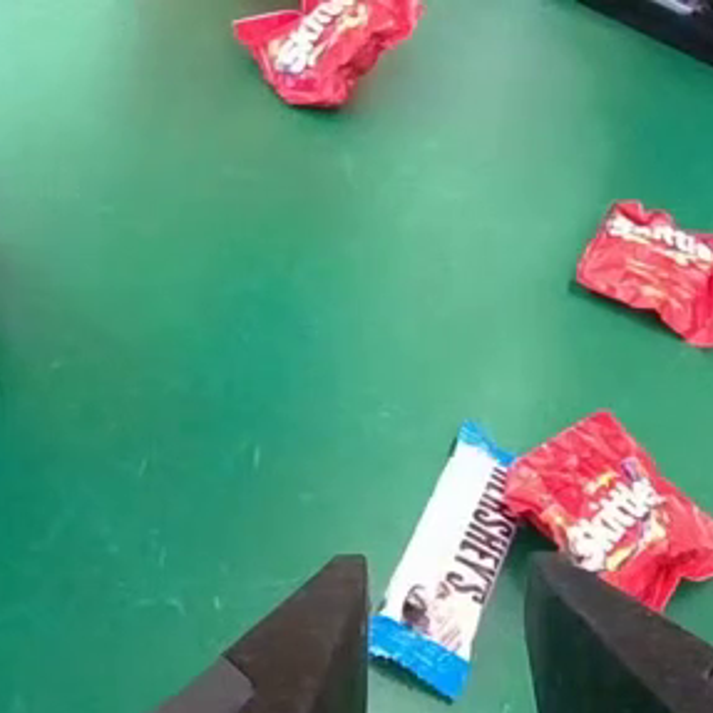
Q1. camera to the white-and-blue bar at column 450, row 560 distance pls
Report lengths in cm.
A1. The camera is 25.3 centimetres from the white-and-blue bar at column 450, row 560.

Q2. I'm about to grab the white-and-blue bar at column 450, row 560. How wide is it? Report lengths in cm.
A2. About 3.0 centimetres across.

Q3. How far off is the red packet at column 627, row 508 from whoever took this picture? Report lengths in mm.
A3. Its depth is about 272 millimetres.

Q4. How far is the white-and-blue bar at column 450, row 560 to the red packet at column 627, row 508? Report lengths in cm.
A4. Looks like 6.6 centimetres.

